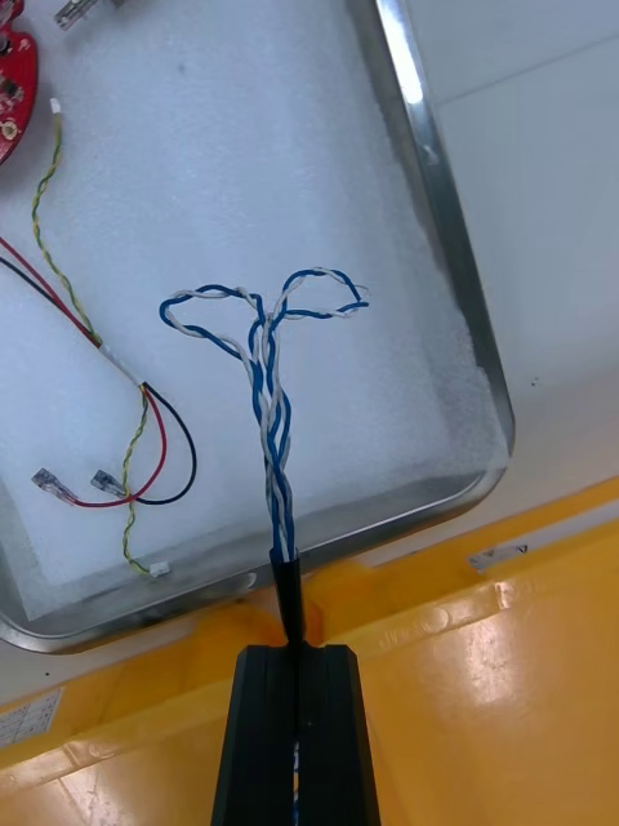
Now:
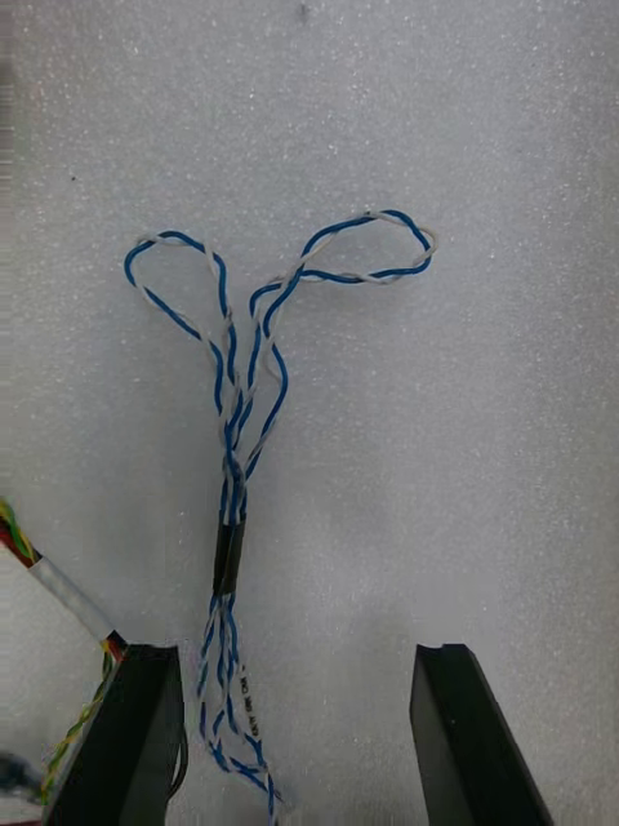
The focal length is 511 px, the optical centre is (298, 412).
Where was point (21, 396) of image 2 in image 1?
[84, 255]
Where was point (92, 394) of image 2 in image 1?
[117, 249]
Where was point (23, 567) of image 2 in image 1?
[95, 347]
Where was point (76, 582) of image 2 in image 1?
[122, 353]
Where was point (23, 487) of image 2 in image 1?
[91, 303]
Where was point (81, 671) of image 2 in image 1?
[132, 407]
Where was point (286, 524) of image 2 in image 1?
[222, 305]
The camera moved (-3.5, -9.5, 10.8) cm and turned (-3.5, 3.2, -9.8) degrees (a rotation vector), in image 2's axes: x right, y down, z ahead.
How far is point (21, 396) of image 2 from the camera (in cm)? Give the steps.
Match in image 1: (84, 255)
Lens distortion: small
Corrected for the turn = (84, 255) rotated by (3.5, -3.2, 9.8) degrees = (79, 177)
Disparity in y = 177 - 396 = -219 px
Pixels from centre = 177 - 412 = -235 px
Depth = (focal length * move down - pixels from centre * move ahead) / disparity = (511 * (-9.5) - (-235) * 10.8) / (-219) = (-4854.5 - (-2538)) / (-219) = -2316.5 / (-219) = 10.6 cm
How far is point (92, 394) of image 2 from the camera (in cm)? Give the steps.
Match in image 1: (117, 249)
Lens distortion: small
Corrected for the turn = (117, 249) rotated by (3.5, -3.2, 9.8) degrees = (114, 178)
Disparity in y = 178 - 394 = -216 px
Pixels from centre = 178 - 412 = -234 px
Depth = (focal length * move down - pixels from centre * move ahead) / disparity = (511 * (-9.5) - (-234) * 10.8) / (-216) = (-4854.5 - (-2527.2)) / (-216) = -2327.3 / (-216) = 10.8 cm
